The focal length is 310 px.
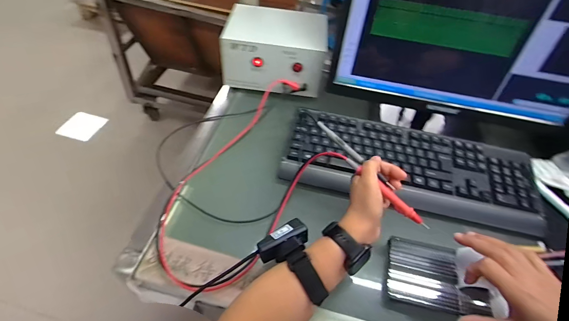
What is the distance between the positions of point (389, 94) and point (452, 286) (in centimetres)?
35.3

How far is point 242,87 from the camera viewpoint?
69.0 cm

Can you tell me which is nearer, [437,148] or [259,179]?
[437,148]

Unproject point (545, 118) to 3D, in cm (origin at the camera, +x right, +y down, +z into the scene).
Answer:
(49.2, -7.9, 59.1)

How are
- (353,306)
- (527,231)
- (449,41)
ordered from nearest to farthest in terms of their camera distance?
(353,306) < (527,231) < (449,41)

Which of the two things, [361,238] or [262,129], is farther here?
[262,129]

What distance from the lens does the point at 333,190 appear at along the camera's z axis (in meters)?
0.534

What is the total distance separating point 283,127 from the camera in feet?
2.355

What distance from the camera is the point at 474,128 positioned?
2.157ft

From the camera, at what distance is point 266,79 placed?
66.0cm

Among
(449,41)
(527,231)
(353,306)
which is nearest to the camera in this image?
(353,306)

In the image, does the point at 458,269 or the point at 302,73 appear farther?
the point at 302,73

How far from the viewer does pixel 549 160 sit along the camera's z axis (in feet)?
1.978

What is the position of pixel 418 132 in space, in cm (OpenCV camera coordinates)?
(25.4, -5.3, 59.4)

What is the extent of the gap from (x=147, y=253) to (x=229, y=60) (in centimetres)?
38.9

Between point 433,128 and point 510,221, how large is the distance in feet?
0.803

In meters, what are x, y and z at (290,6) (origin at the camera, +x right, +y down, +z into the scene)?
(0.037, -0.956, 1.950)

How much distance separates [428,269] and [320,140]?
266mm

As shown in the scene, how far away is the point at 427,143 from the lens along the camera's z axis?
58.2cm

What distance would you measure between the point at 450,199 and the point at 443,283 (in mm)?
152

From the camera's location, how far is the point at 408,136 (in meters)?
0.592

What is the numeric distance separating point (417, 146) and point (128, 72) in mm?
1297

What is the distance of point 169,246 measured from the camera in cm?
45.4
